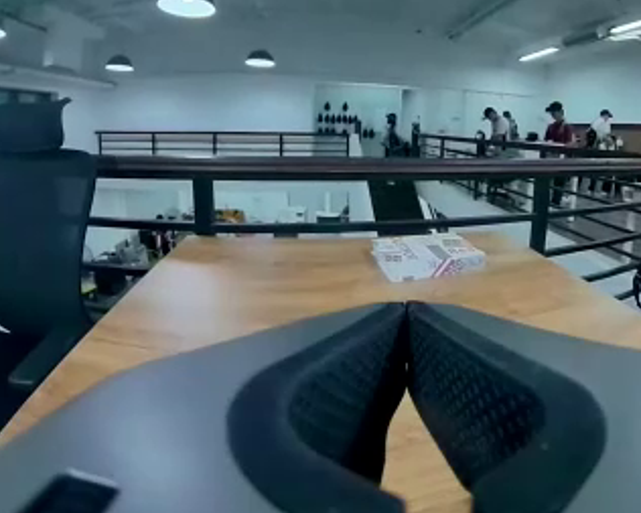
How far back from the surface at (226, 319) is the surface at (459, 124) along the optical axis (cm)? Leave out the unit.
486.8
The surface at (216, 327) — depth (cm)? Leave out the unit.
58.4
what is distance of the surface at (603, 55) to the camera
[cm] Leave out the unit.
339.2
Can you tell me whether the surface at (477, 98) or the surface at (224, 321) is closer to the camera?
surface at (224, 321)
